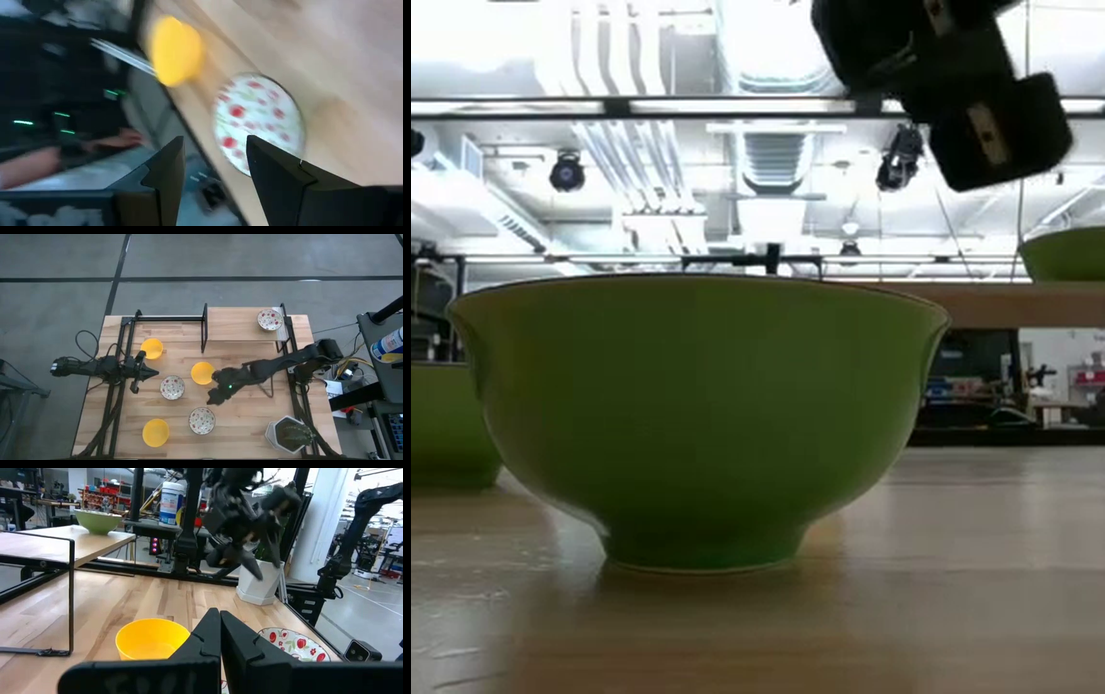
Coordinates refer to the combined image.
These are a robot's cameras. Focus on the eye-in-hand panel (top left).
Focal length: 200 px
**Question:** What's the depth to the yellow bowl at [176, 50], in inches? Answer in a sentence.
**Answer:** The z-distance from the camera to the yellow bowl at [176, 50] is 14.3in.

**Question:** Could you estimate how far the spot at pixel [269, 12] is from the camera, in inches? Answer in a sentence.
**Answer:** Looking through the camera, the spot at pixel [269, 12] is about 10.0in away.

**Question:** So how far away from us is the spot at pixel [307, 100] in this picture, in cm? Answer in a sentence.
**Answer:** The z-distance from the camera to the spot at pixel [307, 100] is 23.3cm.

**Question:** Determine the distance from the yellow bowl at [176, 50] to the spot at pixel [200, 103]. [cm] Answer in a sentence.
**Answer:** The vector from the yellow bowl at [176, 50] to the spot at pixel [200, 103] has a length of 10.5cm.

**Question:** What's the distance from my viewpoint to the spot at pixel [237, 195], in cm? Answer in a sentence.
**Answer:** In this image, the depth of the spot at pixel [237, 195] is roughly 34.2cm.

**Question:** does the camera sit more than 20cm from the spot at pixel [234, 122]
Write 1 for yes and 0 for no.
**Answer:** 1

